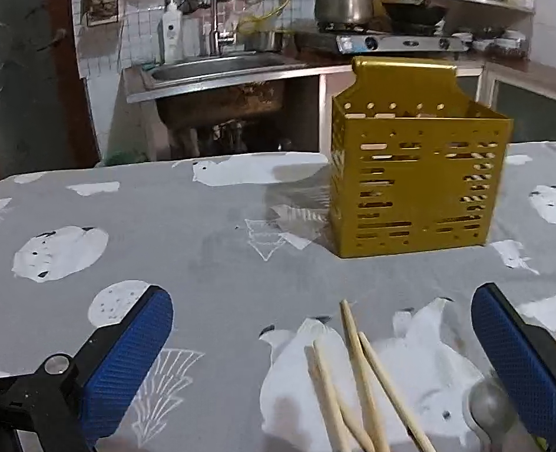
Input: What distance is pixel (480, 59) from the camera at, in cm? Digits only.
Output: 140.3
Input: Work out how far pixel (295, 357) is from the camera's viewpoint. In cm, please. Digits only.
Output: 24.1
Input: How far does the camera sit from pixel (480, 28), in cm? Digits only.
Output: 177.8
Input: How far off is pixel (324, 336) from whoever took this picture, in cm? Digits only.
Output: 25.5
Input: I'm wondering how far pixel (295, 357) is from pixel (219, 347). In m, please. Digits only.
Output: 0.054
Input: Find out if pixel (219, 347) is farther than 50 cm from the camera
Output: no
